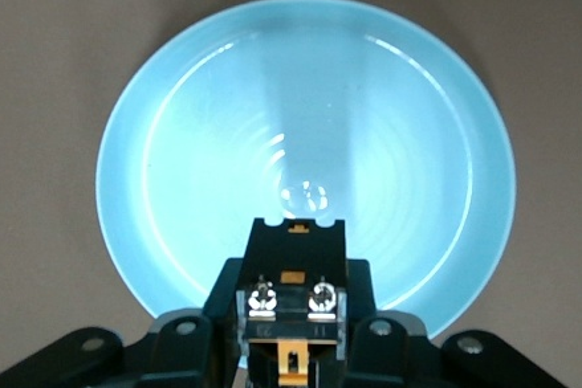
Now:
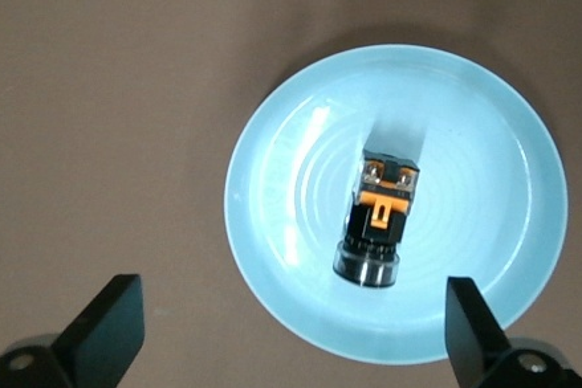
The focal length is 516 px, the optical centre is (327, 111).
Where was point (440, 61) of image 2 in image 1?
[298, 9]
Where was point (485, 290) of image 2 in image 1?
[448, 254]
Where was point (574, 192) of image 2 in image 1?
[514, 112]
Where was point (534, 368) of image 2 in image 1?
on the gripper
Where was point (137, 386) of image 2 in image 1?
out of view
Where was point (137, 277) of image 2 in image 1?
on the gripper
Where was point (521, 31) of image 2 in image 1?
out of view
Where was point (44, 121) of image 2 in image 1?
out of view
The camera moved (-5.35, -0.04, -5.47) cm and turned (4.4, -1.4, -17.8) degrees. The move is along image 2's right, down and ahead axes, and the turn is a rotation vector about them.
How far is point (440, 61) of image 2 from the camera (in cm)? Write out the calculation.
Same point in image 1: (298, 9)
Lens distortion: small
Corrected for the turn = (298, 9) rotated by (-4.4, 1.4, 17.8) degrees = (337, 47)
Parallax in x = 337 - 440 = -103 px
Pixels from centre = 337 - 327 = 10 px
Depth = (focal length * move right - pixels from centre * move ahead) / parallax = (516 * (-5.35) - 10 * (-5.47)) / (-103) = (-2760.6 - (-54.7)) / (-103) = -2705.9 / (-103) = 26.3 cm
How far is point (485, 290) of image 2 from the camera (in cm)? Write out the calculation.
Same point in image 1: (448, 254)
Lens distortion: small
Corrected for the turn = (448, 254) rotated by (-4.4, 1.4, 17.8) degrees = (407, 331)
Parallax in x = 407 - 485 = -78 px
Pixels from centre = 407 - 327 = 80 px
Depth = (focal length * move right - pixels from centre * move ahead) / parallax = (516 * (-5.35) - 80 * (-5.47)) / (-78) = (-2760.6 - (-437.6)) / (-78) = -2323 / (-78) = 29.8 cm
